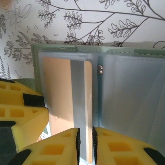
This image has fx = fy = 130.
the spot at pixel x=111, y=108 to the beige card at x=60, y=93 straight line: 43 millimeters
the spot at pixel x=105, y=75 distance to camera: 90 millimeters
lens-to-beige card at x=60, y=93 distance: 111 millimeters
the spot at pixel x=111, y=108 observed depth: 94 millimeters
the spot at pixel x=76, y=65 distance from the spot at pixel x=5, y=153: 75 millimeters
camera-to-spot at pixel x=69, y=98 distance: 105 millimeters
